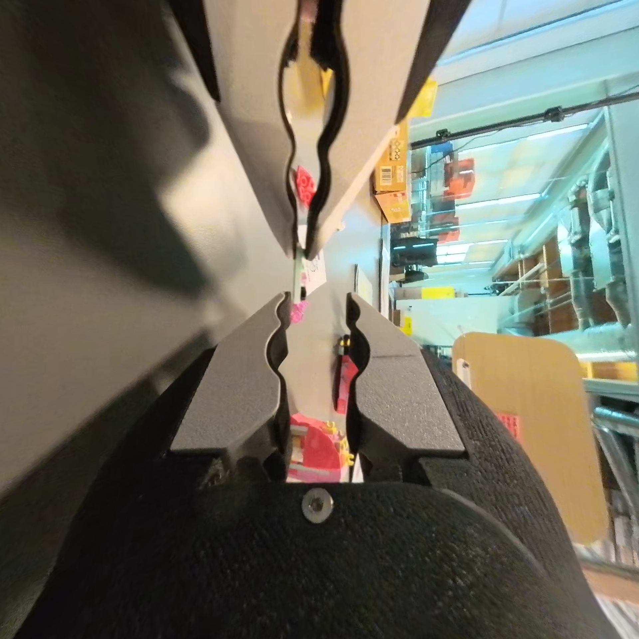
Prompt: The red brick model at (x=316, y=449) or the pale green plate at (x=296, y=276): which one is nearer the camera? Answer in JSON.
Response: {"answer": "pale green plate"}

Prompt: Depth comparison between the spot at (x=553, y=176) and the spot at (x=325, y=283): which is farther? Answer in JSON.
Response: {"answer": "spot at (x=553, y=176)"}

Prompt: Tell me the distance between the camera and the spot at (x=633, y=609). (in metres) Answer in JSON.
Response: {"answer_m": 2.38}

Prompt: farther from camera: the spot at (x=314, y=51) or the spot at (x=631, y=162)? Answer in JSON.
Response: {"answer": "spot at (x=631, y=162)"}

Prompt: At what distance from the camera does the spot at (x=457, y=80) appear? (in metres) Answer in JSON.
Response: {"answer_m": 2.87}

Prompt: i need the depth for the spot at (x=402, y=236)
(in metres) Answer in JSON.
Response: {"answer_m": 4.64}

